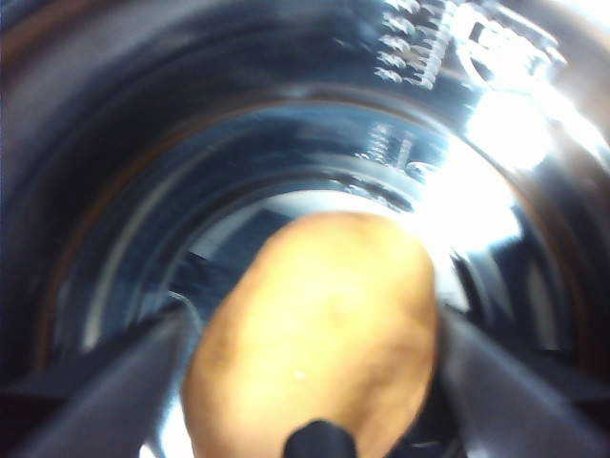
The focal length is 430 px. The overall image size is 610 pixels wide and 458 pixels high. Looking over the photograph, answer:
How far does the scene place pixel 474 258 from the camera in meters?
0.153

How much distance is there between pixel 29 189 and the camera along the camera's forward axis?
0.119 m

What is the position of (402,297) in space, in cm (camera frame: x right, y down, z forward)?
(2.1, 1.6, 10.0)

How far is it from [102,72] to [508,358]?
4.90 inches

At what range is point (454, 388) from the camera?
0.119 metres

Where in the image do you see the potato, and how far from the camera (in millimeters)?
(319,334), 93 millimeters

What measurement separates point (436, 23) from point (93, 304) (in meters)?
0.140

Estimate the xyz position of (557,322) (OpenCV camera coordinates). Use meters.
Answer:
(0.075, 0.029, 0.133)

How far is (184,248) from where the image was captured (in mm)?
167

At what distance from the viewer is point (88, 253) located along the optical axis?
14.7 centimetres

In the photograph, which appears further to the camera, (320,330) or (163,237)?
(163,237)

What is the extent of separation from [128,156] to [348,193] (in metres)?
0.080

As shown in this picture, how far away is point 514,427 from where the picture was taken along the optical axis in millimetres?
92

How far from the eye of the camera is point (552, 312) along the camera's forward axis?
0.134 m

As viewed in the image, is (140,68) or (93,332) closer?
(140,68)

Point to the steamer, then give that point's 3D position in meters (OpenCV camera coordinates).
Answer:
[287,143], at (-0.009, -0.031, 0.157)

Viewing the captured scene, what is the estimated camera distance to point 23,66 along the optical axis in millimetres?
106

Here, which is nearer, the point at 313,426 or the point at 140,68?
the point at 313,426

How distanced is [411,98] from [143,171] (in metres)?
0.091
